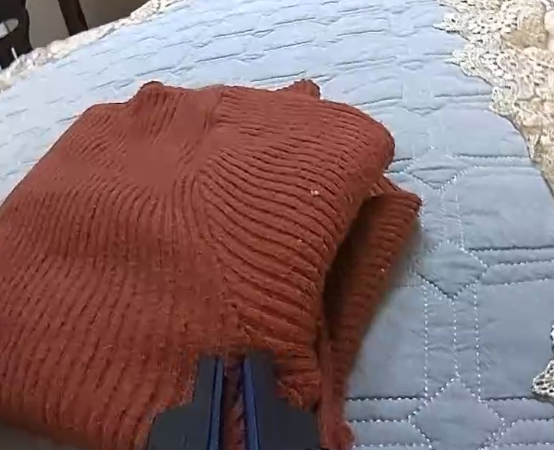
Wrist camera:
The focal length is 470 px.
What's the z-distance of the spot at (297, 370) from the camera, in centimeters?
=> 11.9 cm
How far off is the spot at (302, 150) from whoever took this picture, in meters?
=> 0.173 m
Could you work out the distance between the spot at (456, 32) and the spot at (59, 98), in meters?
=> 0.382 m
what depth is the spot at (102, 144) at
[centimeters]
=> 24.3 cm
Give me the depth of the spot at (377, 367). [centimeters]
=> 14.1 cm
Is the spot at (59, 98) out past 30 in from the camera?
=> nope
